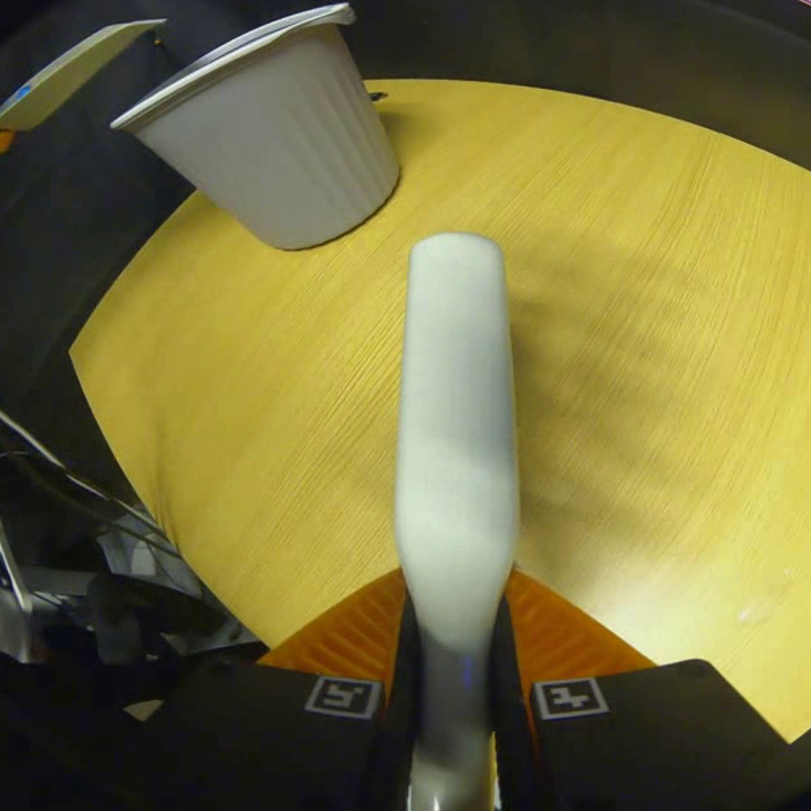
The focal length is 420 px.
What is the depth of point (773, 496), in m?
0.200
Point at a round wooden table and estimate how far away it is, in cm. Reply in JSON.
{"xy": [684, 411], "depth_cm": 22.9}
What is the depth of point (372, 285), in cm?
31.2
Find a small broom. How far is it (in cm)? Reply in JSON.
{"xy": [457, 427], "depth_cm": 10.5}
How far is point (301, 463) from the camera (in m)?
0.282
